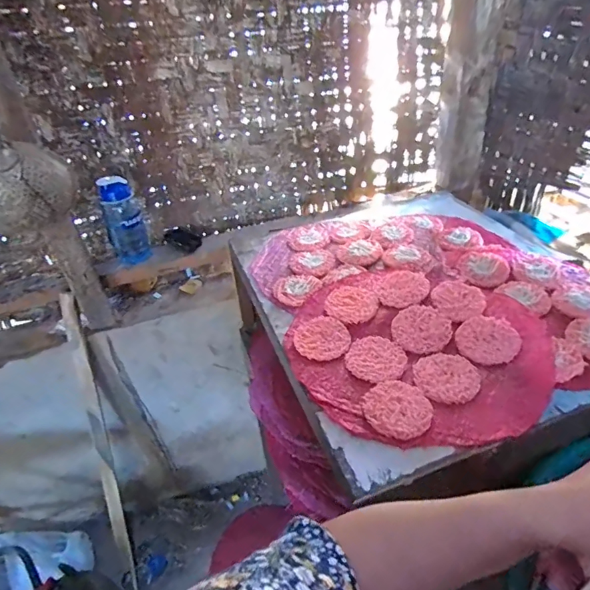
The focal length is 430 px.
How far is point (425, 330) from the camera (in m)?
0.608
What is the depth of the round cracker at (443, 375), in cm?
54.6
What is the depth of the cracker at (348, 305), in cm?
67.5
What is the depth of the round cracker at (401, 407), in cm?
51.6
